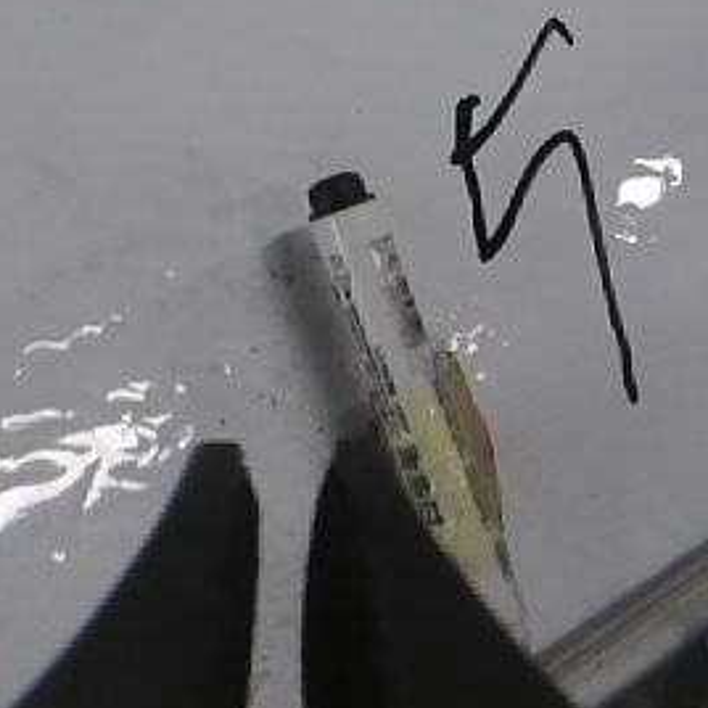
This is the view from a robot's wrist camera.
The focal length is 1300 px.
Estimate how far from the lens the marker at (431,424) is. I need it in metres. 0.285 metres
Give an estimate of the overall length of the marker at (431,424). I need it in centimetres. 11.8 centimetres
